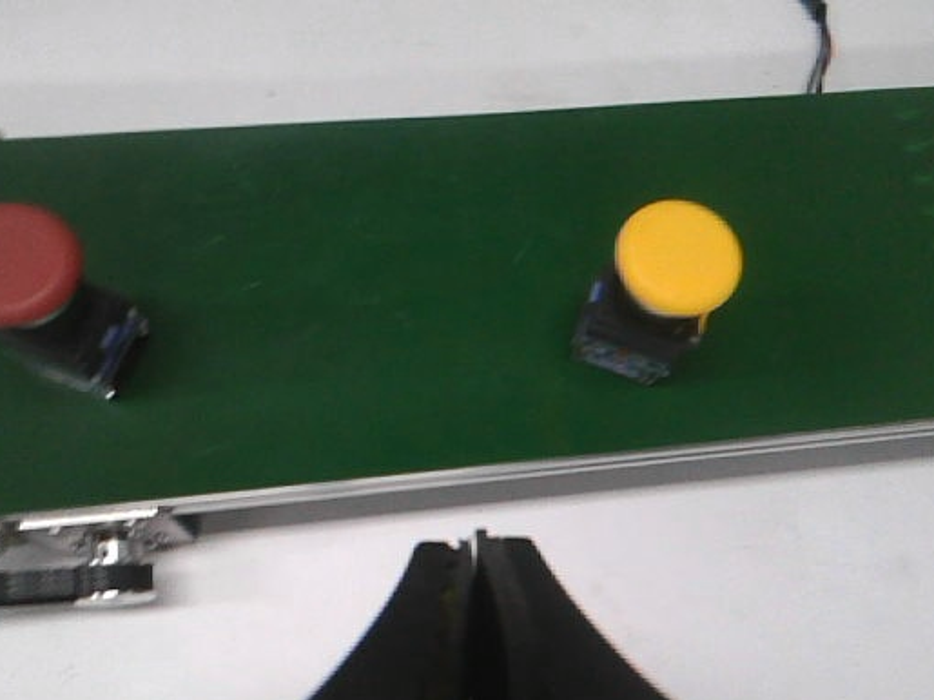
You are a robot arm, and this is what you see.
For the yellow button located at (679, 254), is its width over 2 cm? Yes.
